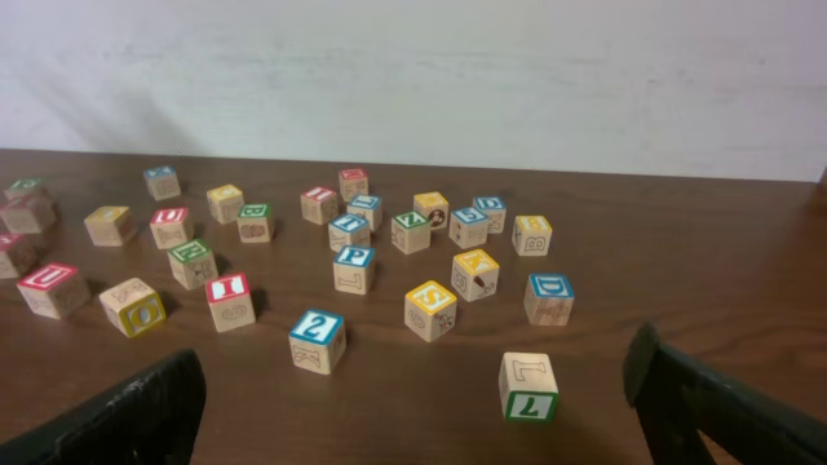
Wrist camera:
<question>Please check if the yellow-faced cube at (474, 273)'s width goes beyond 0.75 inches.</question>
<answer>Yes</answer>
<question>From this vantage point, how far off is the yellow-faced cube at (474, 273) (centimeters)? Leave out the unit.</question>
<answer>34.3</answer>
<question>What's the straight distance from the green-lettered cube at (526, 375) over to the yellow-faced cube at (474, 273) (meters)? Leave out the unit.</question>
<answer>0.105</answer>
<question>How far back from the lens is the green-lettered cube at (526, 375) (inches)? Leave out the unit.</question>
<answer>10.0</answer>
